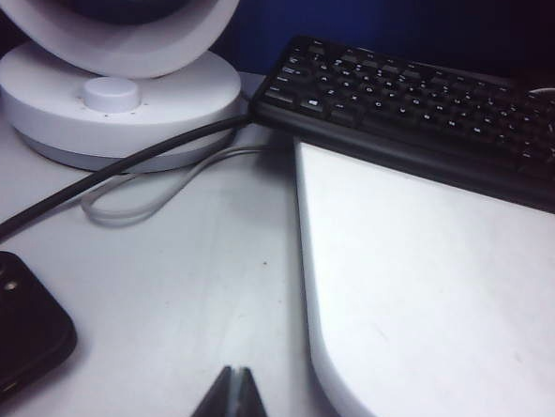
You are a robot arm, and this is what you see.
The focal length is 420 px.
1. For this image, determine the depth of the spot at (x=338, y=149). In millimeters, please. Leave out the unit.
308
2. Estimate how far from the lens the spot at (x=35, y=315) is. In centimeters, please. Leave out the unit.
20.7
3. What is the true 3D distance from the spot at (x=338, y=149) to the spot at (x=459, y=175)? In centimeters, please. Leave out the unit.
8.5
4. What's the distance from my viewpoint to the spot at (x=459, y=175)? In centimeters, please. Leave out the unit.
29.7
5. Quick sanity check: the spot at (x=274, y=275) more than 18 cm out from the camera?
yes
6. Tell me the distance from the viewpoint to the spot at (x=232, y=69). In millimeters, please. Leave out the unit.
417
